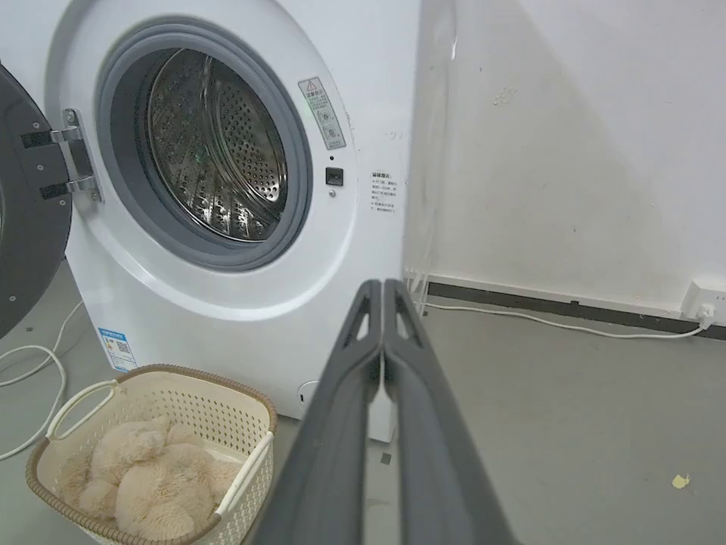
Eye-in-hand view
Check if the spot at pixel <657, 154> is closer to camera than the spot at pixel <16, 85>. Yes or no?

No

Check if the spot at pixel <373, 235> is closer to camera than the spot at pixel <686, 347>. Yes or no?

Yes

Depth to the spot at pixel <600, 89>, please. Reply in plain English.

The spot at pixel <600, 89> has a depth from the camera of 74.4 cm.

